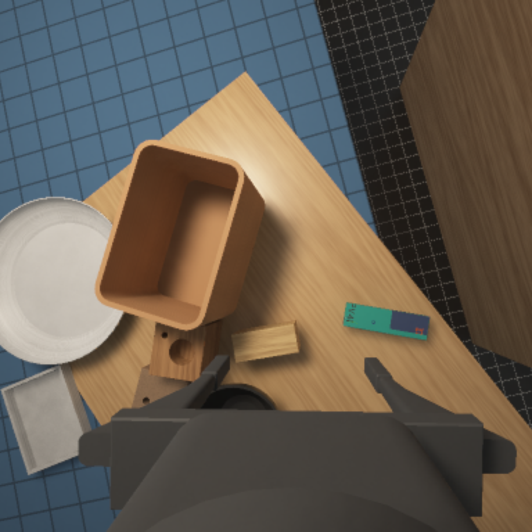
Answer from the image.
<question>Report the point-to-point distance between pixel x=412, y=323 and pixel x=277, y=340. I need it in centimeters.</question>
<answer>15.6 cm</answer>
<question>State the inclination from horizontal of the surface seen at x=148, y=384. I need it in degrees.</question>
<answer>0 deg</answer>
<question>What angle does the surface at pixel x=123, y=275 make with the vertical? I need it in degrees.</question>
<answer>0 deg</answer>
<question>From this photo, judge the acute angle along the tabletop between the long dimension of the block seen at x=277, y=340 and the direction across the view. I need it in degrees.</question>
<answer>10 deg</answer>
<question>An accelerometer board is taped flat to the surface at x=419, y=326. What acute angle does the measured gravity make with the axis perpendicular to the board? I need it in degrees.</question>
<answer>0 deg</answer>
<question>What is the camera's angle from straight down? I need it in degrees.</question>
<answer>11 deg</answer>
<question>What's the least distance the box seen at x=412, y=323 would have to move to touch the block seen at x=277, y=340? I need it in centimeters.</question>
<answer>5.6 cm</answer>
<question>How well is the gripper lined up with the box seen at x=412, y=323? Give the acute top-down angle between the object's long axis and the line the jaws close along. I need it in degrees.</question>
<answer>9 deg</answer>
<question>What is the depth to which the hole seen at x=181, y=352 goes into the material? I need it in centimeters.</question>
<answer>2.3 cm</answer>
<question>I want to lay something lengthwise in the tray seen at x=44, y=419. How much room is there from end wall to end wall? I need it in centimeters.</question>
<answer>10.6 cm</answer>
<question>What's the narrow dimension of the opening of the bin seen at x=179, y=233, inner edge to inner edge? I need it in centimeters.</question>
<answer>10.2 cm</answer>
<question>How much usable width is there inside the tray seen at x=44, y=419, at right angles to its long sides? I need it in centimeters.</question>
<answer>8.0 cm</answer>
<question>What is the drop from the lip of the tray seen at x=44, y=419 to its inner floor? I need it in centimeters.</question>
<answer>1.0 cm</answer>
